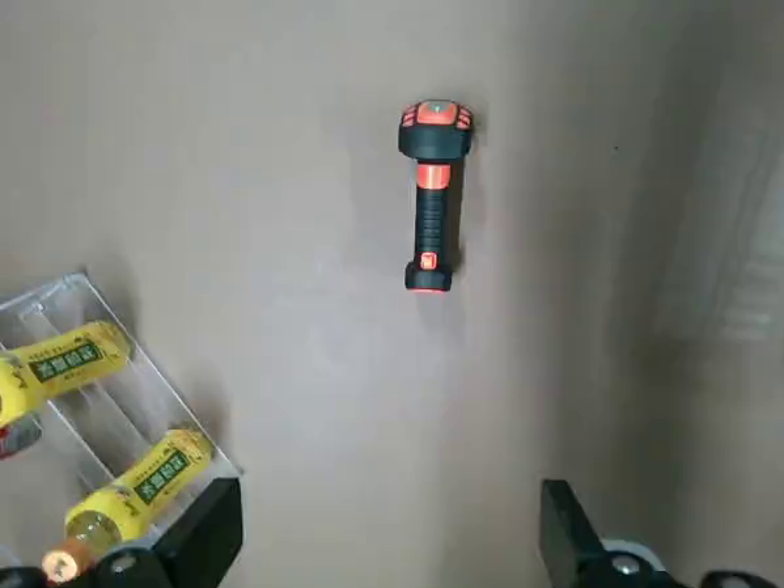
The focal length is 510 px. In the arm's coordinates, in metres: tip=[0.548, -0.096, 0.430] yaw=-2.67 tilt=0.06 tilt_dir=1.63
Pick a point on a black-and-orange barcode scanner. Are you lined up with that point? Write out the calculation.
Black-and-orange barcode scanner: pixel (435, 130)
Where the gripper would land: (428, 299)
Offset right in the picture ~ 0.009 m
Offset up in the picture ~ 0.167 m
Picture right, in the arm's axes = (cos(yaw), sin(yaw)) = (cos(-2.67), sin(-2.67)) = (-0.891, -0.454)
Picture up, in the arm's axes = (-sin(yaw), cos(yaw)) = (0.454, -0.891)
Move = offset right * picture right + offset up * picture up = 0.009 * (-0.891, -0.454) + 0.167 * (0.454, -0.891) = (0.068, -0.153) m
New position = tip + move = (0.548, -0.096) + (0.068, -0.153) = (0.616, -0.249) m
Distance to move = sqrt(0.068**2 + (-0.153)**2) = 0.167 m
Lined up (within 0.02 m)? 0.167 >= 0.02, so no
